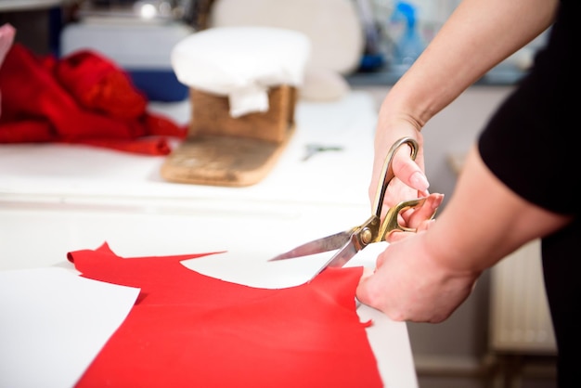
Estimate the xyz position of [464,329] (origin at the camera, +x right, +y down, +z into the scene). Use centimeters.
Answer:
(51, 40, 204)

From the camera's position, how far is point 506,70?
6.61 feet

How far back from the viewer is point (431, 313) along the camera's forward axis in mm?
588

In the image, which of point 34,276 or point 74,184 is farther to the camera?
point 74,184

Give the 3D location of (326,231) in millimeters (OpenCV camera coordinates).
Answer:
(44, 46, 853)

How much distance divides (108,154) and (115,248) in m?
0.39

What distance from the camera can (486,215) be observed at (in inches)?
18.3

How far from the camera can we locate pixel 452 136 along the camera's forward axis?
6.40ft

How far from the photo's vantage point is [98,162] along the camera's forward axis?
1.11m

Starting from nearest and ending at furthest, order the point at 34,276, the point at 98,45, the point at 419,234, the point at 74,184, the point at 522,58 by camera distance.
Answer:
the point at 419,234, the point at 34,276, the point at 74,184, the point at 98,45, the point at 522,58

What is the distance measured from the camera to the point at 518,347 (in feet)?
6.23

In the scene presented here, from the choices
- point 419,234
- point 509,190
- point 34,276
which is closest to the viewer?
point 509,190

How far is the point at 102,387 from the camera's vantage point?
0.52 metres

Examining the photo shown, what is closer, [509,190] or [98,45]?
[509,190]

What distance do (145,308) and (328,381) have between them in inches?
7.7

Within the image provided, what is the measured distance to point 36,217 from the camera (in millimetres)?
889

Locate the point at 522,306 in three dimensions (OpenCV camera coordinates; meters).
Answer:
(0.63, 0.30, 1.88)

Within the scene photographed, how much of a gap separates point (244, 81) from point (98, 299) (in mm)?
529

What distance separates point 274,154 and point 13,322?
0.57 metres

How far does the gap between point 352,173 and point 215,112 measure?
28 cm

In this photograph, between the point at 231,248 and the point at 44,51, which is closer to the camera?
the point at 231,248

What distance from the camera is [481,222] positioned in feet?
1.55

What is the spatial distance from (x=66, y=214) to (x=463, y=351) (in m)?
1.48
